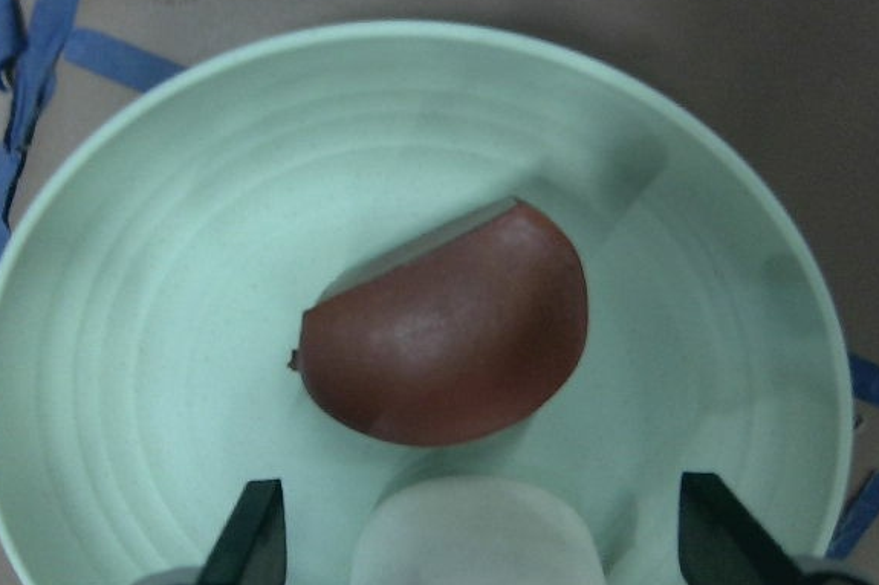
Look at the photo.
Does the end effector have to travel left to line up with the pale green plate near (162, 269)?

Yes

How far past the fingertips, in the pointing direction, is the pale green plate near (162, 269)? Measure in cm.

1.2

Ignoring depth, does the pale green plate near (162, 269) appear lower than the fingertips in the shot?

No

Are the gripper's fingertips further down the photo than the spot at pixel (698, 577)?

No

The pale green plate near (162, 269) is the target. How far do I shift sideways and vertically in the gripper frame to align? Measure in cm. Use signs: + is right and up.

[-7.4, 5.1]

